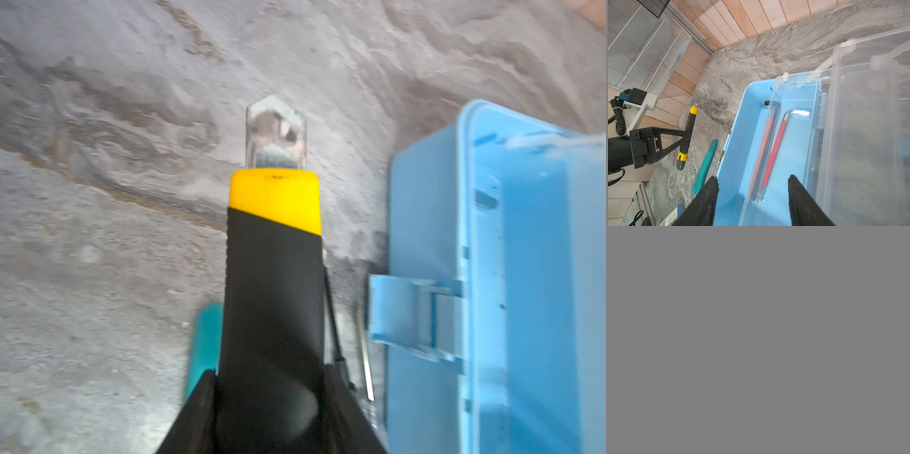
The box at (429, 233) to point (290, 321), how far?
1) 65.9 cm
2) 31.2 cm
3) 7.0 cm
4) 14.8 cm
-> 4
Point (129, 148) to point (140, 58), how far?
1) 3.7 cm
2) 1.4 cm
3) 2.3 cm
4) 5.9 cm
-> 4
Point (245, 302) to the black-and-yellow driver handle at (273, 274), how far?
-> 1.2 cm.
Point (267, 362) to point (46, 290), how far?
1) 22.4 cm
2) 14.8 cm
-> 2
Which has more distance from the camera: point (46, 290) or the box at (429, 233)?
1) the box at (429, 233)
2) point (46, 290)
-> 1
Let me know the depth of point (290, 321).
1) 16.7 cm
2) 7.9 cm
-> 2
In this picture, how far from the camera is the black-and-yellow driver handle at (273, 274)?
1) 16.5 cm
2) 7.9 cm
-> 2
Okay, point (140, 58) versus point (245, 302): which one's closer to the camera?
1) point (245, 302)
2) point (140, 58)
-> 1
